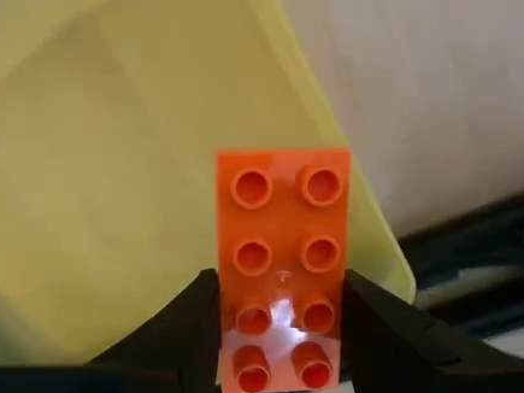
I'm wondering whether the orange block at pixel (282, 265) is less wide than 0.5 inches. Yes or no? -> no
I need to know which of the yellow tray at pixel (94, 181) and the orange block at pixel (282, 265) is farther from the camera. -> the yellow tray
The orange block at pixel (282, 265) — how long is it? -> roughly 2.5 inches
